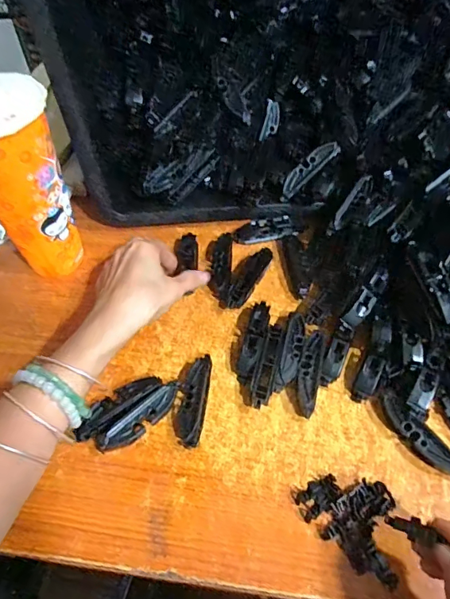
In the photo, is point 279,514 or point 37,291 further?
point 37,291

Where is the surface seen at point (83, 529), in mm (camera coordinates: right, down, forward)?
(-105, 171, 339)

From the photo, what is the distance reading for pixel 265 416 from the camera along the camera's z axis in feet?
1.270

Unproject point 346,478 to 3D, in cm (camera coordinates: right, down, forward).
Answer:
(9.4, 13.9, 35.5)

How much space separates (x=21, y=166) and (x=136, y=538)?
29.6cm

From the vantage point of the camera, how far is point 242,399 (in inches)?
15.51

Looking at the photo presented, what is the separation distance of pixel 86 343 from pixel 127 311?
3.9cm

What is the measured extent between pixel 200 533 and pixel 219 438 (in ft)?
0.234

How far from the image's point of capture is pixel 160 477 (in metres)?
0.360

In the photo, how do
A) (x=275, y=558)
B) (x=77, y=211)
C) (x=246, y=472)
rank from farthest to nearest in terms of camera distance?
(x=77, y=211)
(x=246, y=472)
(x=275, y=558)

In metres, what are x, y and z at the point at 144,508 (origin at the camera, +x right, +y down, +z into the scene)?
(-0.061, 0.158, 0.346)

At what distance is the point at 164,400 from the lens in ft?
1.256

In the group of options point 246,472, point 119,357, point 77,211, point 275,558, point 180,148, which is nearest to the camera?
point 275,558

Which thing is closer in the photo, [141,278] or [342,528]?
[342,528]

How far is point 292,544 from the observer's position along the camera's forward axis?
0.331m

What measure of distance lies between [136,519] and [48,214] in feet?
0.874

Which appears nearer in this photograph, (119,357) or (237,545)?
(237,545)

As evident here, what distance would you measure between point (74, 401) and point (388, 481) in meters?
0.244

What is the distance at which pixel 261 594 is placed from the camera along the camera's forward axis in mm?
312

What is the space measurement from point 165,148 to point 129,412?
0.259m

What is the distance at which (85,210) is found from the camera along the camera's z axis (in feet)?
1.796

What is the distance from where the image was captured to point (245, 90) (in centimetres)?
51.3

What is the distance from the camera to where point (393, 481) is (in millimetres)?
353
